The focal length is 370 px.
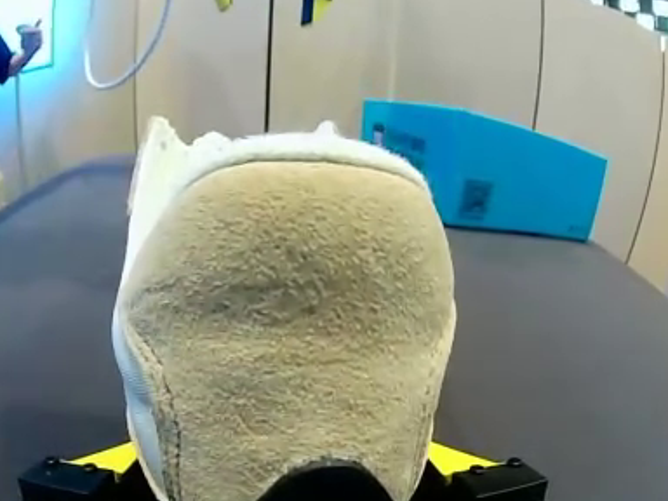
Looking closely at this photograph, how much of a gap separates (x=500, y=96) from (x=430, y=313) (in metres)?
2.06

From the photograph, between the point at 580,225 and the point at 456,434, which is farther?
the point at 580,225

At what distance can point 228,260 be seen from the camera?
0.06m

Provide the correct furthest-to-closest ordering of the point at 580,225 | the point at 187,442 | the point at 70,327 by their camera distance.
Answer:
the point at 580,225
the point at 70,327
the point at 187,442

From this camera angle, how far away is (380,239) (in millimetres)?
69

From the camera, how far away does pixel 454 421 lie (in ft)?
0.51

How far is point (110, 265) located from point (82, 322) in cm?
8.2

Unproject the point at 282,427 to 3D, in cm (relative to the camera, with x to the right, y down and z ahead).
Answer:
(-0.9, 3.4, 6.4)

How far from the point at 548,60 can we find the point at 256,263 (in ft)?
7.32

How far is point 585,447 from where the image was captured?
0.457 ft

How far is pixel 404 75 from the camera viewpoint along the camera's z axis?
1731 millimetres

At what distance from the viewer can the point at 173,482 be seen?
0.200ft

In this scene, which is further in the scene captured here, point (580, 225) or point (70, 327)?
point (580, 225)

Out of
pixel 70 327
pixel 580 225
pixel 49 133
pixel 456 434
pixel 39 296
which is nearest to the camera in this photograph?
pixel 456 434

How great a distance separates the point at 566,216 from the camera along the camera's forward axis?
1.539 feet

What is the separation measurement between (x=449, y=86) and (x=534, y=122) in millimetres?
525

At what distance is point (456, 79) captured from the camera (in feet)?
5.62

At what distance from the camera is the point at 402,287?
0.07 metres

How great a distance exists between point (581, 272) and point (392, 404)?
418mm

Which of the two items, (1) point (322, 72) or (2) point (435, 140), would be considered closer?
(2) point (435, 140)

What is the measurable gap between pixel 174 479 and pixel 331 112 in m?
1.79

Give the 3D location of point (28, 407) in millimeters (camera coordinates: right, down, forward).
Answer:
(-146, 71, 118)

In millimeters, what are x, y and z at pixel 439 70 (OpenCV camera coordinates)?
(567, -951, 1704)
